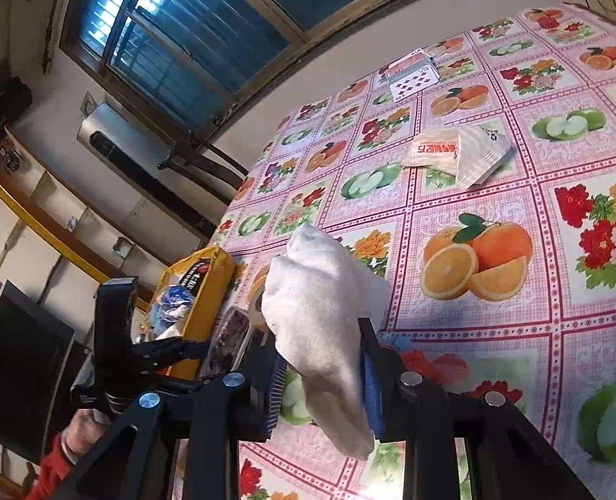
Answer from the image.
Of the point at [133, 83] and the point at [142, 351], the lower depth value goes to the point at [142, 351].
Measured point to point, the point at [142, 351] and the point at [223, 156] are 5.1 ft apart.
From the viewpoint of this photo, the point at [223, 156] is 5.3 ft away.
The point at [239, 53] appears at a camera distance of 4.8 ft.
The photo places the point at [102, 280] at a depth of 5.7 ft.
Between the point at [415, 250] and the point at [461, 366], the greater distance from the camera belongs to the point at [415, 250].
